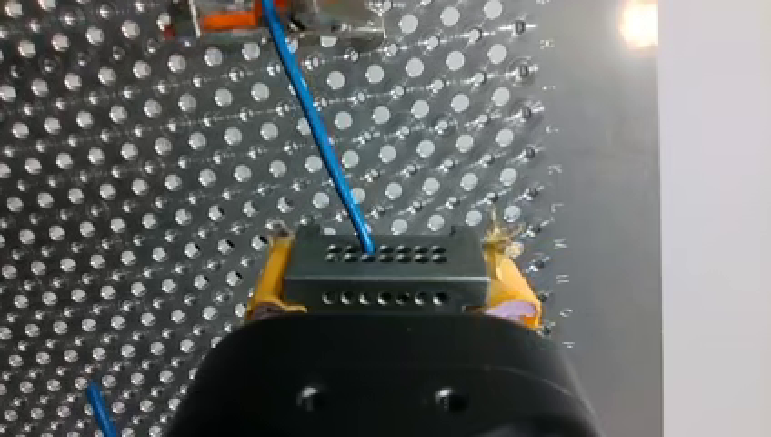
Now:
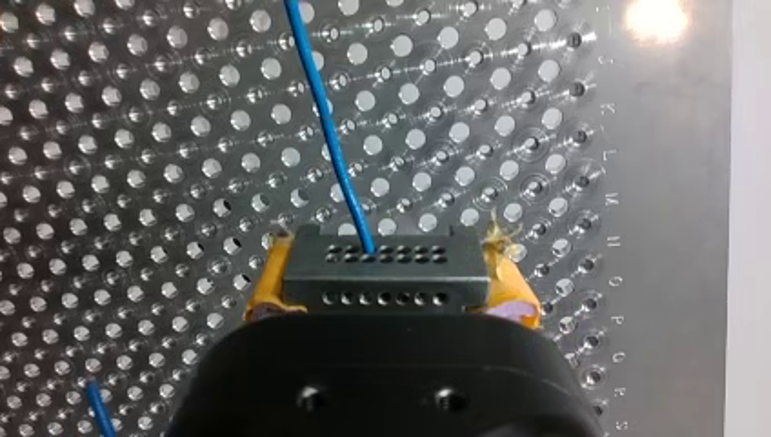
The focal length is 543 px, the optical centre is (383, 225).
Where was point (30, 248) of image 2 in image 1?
[42, 248]
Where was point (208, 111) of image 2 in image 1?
[205, 128]
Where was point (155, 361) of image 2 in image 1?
[156, 349]
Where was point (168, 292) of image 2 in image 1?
[168, 287]
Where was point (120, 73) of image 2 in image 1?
[126, 94]
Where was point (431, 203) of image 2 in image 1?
[402, 209]
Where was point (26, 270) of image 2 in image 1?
[39, 268]
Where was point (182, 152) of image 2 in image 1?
[181, 163]
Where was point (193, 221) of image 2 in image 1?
[190, 224]
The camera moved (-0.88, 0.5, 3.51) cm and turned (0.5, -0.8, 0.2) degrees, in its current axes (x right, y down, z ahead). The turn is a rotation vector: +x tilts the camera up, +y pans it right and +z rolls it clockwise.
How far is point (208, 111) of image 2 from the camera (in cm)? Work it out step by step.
Match in image 1: (205, 128)
Lens distortion: small
Corrected for the turn = (205, 128) rotated by (-0.5, 0.8, -0.2) degrees = (213, 134)
Disparity in y = 134 - 111 = 23 px
Pixels from centre = 134 - 225 = -91 px
Depth = (focal length × move down - pixels from centre × move ahead) / disparity = (543 × 0.5 - (-91) × 3.51) / 23 = (271.5 - (-319.41)) / 23 = 590.91 / 23 = 25.7 cm
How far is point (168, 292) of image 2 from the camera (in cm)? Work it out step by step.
Match in image 1: (168, 287)
Lens distortion: small
Corrected for the turn = (168, 287) rotated by (-0.5, 0.8, -0.2) degrees = (177, 292)
Disparity in x = 177 - 168 = 9 px, too small to triangulate
Depth by eye ≈ 29.1 cm
